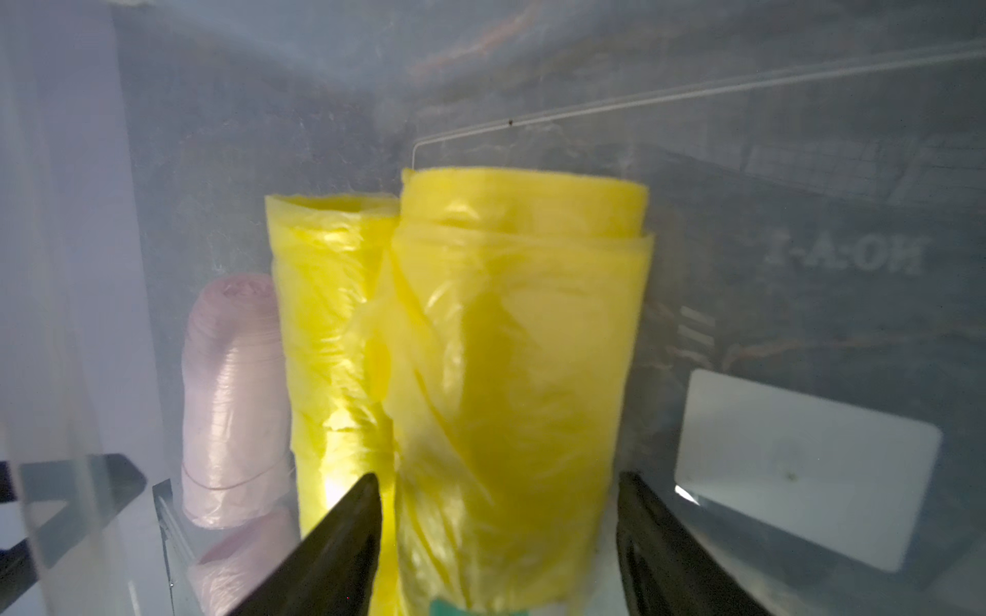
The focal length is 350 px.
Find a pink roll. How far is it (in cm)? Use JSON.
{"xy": [238, 411], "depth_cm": 17.2}
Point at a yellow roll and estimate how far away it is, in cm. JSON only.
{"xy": [330, 234], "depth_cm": 8.2}
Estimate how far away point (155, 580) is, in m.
0.56
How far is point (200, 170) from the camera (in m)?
0.24
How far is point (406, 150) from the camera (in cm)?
12.6
